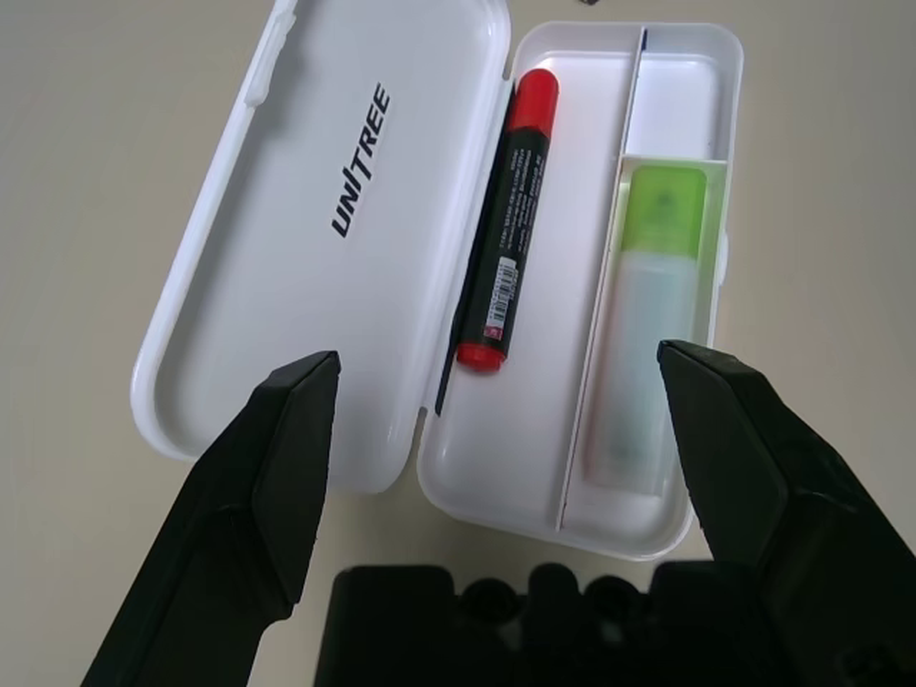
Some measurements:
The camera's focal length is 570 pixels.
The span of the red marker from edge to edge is 1.5 cm.
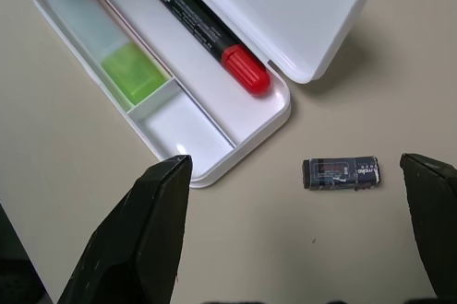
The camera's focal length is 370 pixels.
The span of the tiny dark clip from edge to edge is 1.8 cm.
